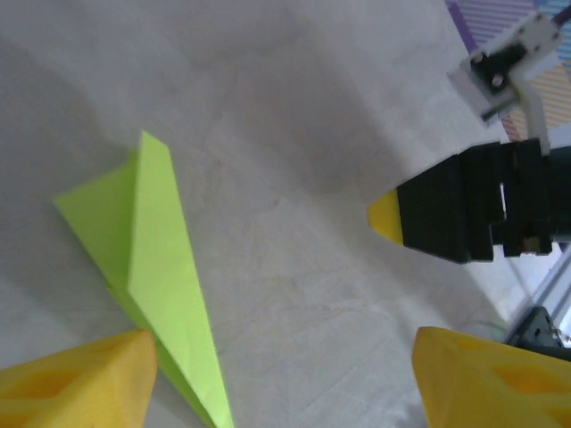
The camera is separated from the paper plane @ x=153, y=268 by 19.2 cm.
Compared with the jaws, the paper plane @ x=153, y=268 is off to the left.
